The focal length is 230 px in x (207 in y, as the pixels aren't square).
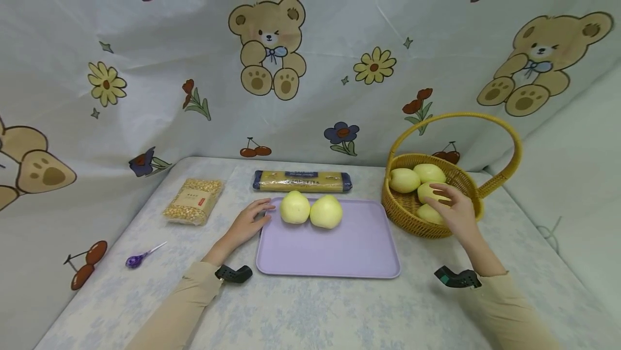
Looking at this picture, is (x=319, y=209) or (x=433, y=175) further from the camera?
(x=433, y=175)

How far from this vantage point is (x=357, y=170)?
0.710 m

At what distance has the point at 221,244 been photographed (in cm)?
47.0

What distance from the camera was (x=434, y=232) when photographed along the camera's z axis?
19.76 inches

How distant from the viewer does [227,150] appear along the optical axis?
2.350 feet

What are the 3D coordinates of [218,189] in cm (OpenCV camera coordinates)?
(-23.5, 4.3, 59.9)

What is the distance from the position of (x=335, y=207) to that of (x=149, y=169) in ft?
1.561

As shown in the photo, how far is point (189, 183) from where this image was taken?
0.591 m

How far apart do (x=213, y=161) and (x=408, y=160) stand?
1.948 ft

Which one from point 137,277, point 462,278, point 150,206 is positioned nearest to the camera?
point 462,278

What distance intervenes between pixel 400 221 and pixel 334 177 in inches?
8.39

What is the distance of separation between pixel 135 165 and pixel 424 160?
756mm

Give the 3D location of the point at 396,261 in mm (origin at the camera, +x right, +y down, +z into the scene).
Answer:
(189, 204, 484)

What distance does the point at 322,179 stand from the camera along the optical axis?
0.636 meters

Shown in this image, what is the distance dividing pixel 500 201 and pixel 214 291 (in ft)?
2.472

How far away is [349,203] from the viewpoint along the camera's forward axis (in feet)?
1.987

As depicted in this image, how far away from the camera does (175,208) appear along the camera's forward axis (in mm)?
528

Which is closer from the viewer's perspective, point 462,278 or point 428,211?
point 462,278

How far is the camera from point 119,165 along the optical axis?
1.616ft

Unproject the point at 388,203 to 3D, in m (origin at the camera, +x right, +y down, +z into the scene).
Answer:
(0.197, 0.076, 0.553)

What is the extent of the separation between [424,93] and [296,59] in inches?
12.98

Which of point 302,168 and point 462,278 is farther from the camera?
point 302,168

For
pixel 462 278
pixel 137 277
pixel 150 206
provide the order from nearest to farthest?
1. pixel 462 278
2. pixel 137 277
3. pixel 150 206
